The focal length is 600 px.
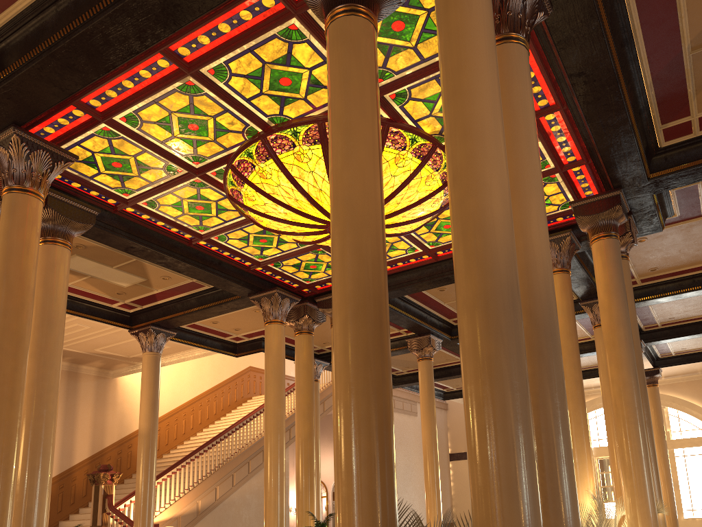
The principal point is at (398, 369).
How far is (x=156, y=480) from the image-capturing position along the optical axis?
1299 cm

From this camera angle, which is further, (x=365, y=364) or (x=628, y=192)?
(x=628, y=192)

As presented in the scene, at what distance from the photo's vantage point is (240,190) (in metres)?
7.24

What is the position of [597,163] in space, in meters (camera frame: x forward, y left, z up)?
(7.45, -2.46, 2.57)

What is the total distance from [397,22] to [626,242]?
475cm

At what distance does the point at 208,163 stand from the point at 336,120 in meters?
3.77

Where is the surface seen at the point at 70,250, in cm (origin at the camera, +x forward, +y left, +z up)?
(712, 393, 143)

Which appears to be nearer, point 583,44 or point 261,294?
point 583,44

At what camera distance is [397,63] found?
5622mm

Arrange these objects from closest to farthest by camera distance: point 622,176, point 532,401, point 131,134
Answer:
point 532,401
point 131,134
point 622,176

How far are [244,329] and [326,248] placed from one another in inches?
186

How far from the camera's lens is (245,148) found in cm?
659

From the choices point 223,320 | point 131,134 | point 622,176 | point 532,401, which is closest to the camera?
point 532,401

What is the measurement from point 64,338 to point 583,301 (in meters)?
11.5

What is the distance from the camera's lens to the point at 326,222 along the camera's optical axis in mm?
7400

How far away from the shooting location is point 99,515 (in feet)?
38.3

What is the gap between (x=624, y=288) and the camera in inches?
299

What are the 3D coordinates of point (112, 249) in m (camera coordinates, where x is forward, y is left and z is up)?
(9.06, 4.37, 1.83)

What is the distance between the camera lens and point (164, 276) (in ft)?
33.5

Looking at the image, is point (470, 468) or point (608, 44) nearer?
point (470, 468)

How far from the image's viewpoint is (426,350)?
1355cm

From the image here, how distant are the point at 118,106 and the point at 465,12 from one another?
405 centimetres

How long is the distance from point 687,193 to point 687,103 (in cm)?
224
